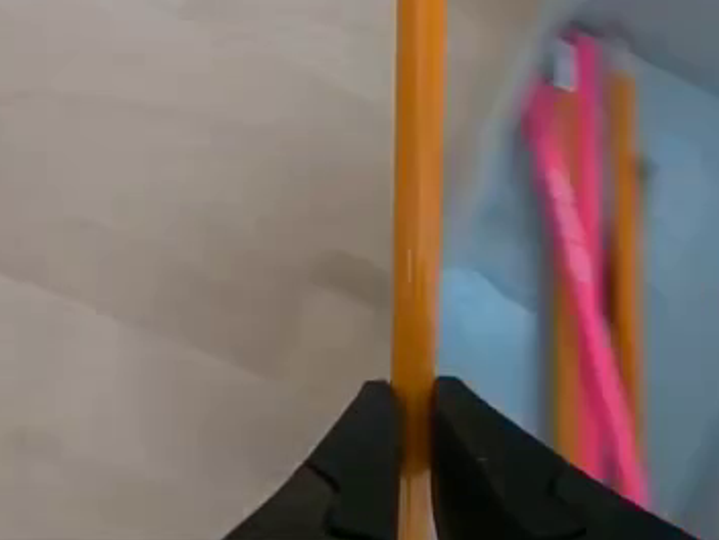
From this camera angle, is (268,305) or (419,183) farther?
(268,305)

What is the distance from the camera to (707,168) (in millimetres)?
223

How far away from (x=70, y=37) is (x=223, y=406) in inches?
4.87

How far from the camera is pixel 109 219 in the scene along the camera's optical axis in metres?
0.205

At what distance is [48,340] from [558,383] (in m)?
0.167

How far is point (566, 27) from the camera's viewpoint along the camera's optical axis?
210 millimetres

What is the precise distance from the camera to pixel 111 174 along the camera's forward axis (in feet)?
0.669

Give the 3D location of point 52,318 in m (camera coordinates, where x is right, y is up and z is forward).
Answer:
(-0.097, -0.015, 0.206)

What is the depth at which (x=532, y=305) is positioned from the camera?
8.78 inches

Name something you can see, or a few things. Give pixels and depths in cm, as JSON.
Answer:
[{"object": "long orange pencil", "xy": [417, 148], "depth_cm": 9.8}, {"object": "pencil bin", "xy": [709, 291], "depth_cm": 22.8}]

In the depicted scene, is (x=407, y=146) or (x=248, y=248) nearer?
(x=407, y=146)

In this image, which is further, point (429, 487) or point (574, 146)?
point (574, 146)

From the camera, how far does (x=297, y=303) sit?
0.215 meters

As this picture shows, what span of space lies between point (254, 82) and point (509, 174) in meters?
0.087

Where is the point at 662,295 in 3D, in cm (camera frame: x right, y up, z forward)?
(10.3, -0.9, 22.6)

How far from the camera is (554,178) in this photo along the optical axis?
0.212m

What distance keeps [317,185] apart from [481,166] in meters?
0.054

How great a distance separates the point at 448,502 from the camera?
0.279 feet
